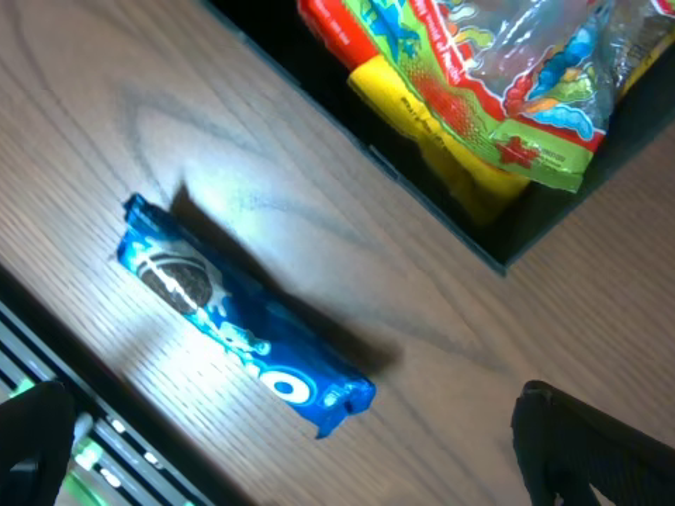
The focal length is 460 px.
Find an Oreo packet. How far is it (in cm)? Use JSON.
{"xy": [232, 309], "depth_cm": 26.7}
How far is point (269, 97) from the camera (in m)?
0.28
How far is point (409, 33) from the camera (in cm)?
19.3
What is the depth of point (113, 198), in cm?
31.2
